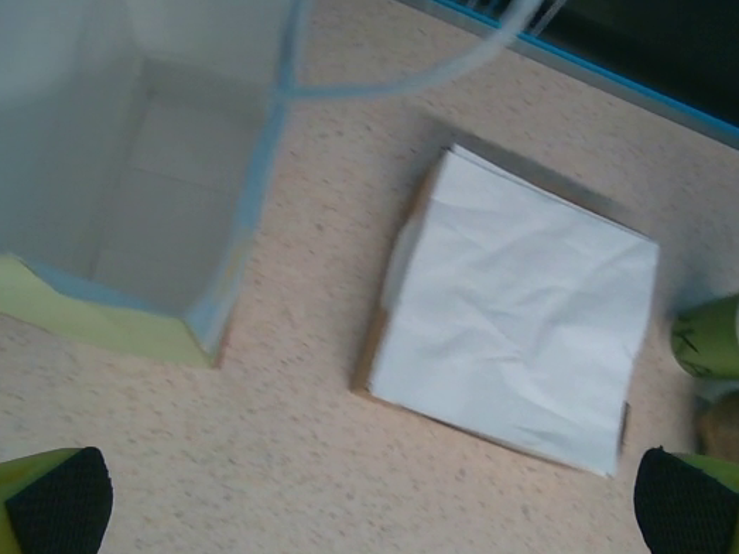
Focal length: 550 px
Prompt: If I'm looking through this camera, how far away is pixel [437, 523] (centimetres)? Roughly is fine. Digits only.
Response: 44

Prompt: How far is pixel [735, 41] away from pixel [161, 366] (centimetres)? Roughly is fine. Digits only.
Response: 59

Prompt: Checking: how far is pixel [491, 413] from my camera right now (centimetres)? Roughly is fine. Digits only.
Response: 40

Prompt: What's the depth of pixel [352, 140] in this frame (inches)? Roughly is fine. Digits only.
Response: 19

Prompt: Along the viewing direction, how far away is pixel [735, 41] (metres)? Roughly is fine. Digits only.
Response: 0.52

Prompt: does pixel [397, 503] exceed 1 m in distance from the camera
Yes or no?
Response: No.

